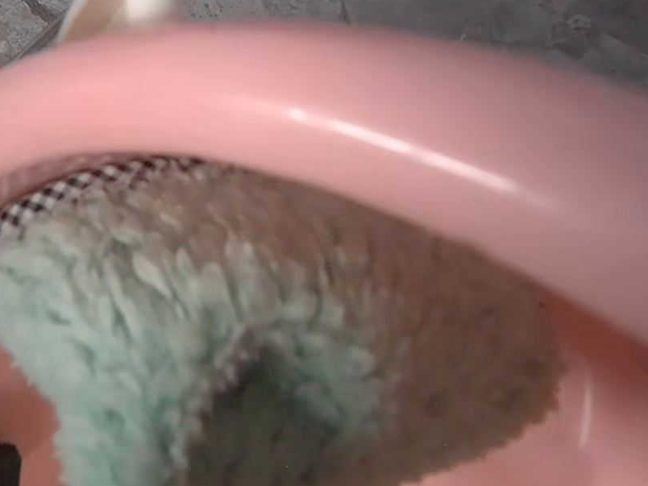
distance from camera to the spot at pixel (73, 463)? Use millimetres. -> 65 millimetres.
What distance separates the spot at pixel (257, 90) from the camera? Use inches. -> 2.1 inches.
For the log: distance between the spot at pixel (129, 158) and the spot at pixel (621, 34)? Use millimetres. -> 282 millimetres.
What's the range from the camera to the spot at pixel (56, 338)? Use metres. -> 0.062 metres.
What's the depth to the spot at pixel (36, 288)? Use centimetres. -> 6.1 centimetres.
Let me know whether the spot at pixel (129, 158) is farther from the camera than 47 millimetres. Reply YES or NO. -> YES.
